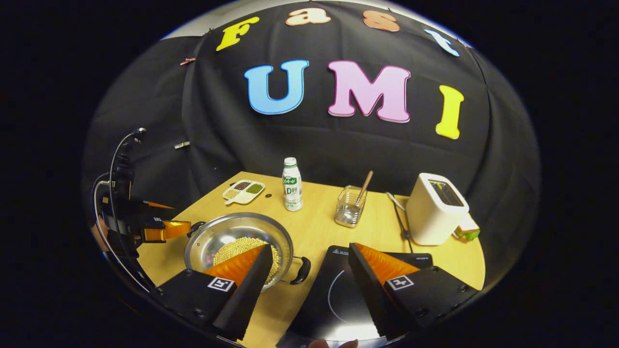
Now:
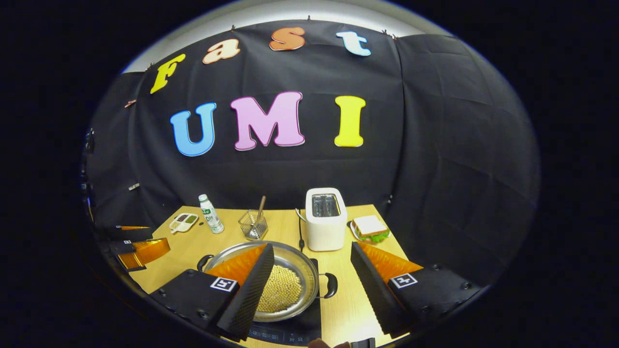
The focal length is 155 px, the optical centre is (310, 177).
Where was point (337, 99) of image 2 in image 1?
[441, 87]
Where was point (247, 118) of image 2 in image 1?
[349, 82]
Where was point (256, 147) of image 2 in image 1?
[354, 115]
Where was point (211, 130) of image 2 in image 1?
[300, 88]
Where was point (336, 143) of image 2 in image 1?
[437, 130]
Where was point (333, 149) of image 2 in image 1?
[432, 136]
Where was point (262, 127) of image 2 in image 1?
[365, 95]
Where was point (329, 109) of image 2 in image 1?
[432, 95]
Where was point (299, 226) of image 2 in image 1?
[396, 214]
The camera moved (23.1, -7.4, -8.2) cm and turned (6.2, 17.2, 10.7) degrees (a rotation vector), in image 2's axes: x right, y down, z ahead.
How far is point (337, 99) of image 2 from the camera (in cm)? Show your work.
Match in image 1: (441, 87)
Lens distortion: too large to triangulate
Estimated depth ≈ 70.9 cm
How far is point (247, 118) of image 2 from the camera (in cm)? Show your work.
Match in image 1: (349, 82)
Lens distortion: too large to triangulate
Estimated depth ≈ 69.9 cm
